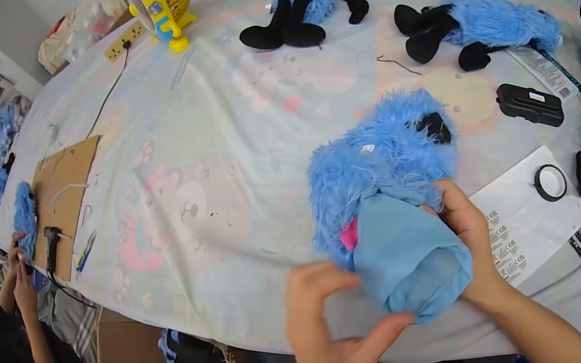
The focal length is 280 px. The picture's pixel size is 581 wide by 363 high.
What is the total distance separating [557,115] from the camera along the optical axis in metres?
0.26

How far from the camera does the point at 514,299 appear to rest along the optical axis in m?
0.18

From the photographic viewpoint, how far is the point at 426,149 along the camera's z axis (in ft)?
0.86

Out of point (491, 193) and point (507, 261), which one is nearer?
point (507, 261)

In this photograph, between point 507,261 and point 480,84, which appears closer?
point 507,261

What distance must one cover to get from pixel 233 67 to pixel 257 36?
0.08 metres

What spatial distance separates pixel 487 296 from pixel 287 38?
0.48 metres

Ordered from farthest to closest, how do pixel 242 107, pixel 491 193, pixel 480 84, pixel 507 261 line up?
pixel 242 107
pixel 480 84
pixel 491 193
pixel 507 261

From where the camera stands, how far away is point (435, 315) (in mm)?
182

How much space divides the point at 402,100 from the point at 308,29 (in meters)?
0.25

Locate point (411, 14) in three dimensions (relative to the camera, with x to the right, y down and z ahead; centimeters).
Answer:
(18.1, -28.2, 37.6)

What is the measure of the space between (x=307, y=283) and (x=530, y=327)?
21.6 centimetres

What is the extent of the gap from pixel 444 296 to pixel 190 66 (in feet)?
1.98

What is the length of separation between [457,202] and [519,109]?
0.23 metres

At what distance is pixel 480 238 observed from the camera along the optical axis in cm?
18.4

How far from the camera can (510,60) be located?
320mm

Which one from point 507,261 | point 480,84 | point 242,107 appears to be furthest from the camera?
point 242,107

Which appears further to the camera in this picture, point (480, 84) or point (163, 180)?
point (163, 180)

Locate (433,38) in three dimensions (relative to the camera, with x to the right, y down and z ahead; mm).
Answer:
(196, -218, 340)

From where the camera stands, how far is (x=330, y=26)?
18.30 inches

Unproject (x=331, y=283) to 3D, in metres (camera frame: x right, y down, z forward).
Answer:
(0.025, 0.066, 0.174)

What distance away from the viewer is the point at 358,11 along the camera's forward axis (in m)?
0.43

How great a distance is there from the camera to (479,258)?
18.2cm
